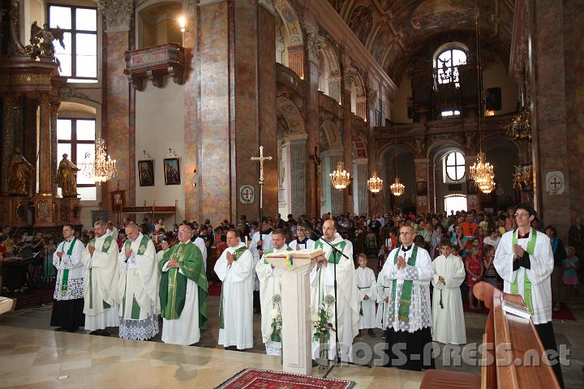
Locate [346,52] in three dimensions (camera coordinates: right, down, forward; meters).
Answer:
(2.98, -7.76, 26.42)

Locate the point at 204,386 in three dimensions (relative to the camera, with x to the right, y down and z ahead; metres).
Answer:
(-0.91, 2.01, 5.05)

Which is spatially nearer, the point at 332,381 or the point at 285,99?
the point at 332,381

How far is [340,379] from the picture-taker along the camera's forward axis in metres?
5.04

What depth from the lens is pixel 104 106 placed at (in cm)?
1859

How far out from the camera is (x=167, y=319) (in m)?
7.02

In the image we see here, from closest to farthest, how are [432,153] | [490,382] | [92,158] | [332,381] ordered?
[490,382] < [332,381] < [92,158] < [432,153]

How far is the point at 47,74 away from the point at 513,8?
2259 cm

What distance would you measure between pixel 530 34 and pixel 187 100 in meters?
10.8

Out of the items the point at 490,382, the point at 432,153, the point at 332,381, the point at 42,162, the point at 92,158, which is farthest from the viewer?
the point at 432,153

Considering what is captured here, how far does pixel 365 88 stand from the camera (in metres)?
30.0

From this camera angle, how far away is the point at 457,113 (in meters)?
35.3

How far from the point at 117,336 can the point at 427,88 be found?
107 ft

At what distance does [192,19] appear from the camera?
667 inches

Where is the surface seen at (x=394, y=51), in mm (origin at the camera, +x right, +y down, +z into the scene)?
(7481, -10438, 35344)

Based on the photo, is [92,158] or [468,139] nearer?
[92,158]

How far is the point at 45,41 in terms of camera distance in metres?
16.4

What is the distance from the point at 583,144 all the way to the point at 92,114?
700 inches

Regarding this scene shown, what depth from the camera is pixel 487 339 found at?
2.13m

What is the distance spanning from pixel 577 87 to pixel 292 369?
10373mm

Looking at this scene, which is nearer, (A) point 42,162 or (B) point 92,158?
(A) point 42,162

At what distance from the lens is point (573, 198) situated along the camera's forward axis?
11.4 metres

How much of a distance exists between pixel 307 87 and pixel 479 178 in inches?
324
